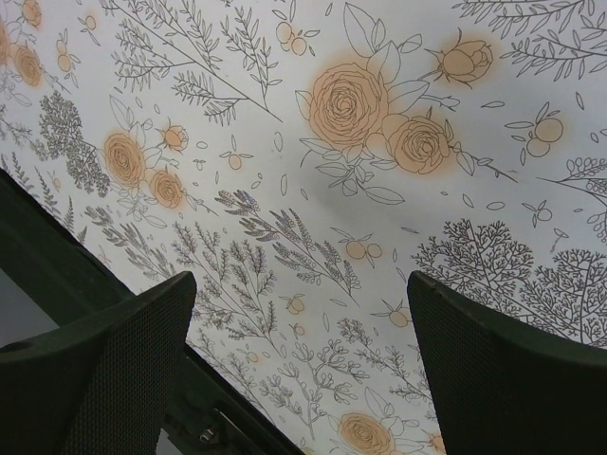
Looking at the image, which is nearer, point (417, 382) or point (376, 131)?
point (376, 131)

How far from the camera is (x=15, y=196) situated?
352 millimetres

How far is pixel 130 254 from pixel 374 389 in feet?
0.702

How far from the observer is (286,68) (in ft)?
0.626

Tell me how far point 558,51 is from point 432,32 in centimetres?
4.9

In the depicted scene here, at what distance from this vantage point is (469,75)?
0.157m

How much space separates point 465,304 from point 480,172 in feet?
0.282

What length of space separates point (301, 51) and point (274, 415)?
26.3cm

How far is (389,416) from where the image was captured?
0.245 m

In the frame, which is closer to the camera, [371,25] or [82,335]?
[82,335]

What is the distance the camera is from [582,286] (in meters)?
0.167

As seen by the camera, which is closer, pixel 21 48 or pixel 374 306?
pixel 374 306

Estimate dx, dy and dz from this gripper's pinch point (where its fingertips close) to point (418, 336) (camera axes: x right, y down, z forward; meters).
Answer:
(0.043, 0.019, -0.014)

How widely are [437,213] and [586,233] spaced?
6.2 cm

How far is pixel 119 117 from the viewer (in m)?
0.254

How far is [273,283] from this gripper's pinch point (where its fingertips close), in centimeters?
10.1

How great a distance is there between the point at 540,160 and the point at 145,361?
0.552 feet

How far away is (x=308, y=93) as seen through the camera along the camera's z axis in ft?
0.626

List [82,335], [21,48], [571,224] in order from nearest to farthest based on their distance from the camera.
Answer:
[82,335]
[571,224]
[21,48]

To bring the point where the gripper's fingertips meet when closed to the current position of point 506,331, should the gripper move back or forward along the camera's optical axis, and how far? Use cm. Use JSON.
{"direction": "back", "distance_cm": 6.3}

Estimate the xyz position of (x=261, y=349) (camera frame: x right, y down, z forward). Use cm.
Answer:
(-3.1, 8.7, 27.5)

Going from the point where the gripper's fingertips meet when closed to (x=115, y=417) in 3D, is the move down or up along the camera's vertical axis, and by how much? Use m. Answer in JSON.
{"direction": "down", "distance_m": 0.025}

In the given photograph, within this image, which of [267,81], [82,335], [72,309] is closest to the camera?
[82,335]

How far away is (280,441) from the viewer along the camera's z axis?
1.015 ft

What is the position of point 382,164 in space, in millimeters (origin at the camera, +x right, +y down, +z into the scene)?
(40, -34, 187)

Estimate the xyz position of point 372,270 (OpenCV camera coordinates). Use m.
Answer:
(0.039, 0.022, 0.211)

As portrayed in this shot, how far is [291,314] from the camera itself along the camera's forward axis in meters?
0.250
